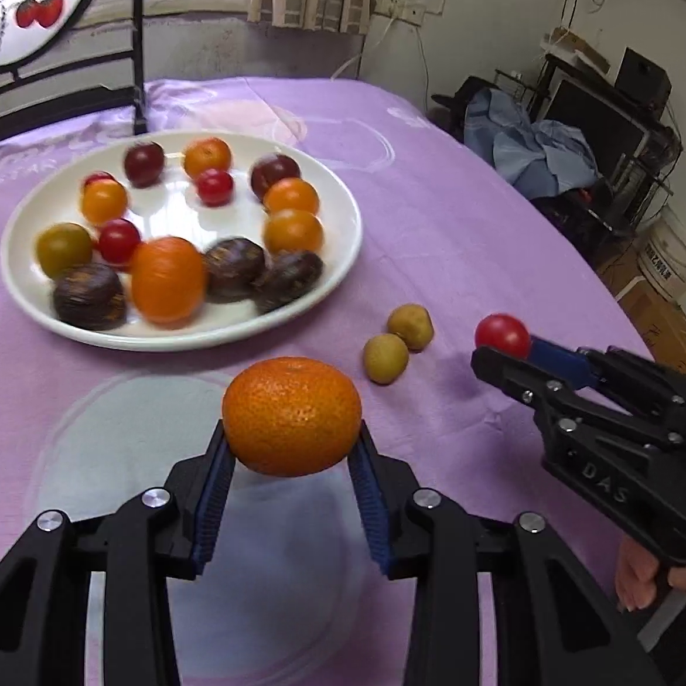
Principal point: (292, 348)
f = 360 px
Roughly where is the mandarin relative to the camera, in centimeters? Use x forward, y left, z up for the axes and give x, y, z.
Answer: (9.4, 0.0, -2.0)
